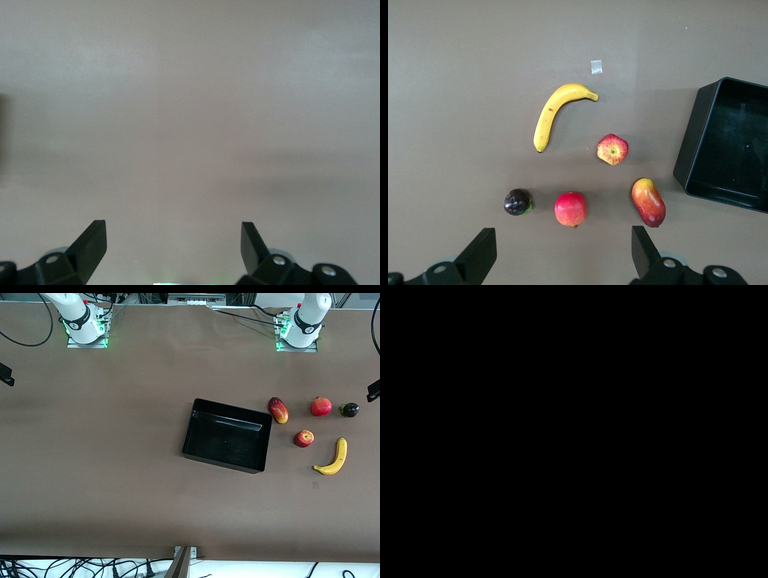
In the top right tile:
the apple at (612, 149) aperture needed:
2.5 inches
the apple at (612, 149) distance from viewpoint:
19.4 inches
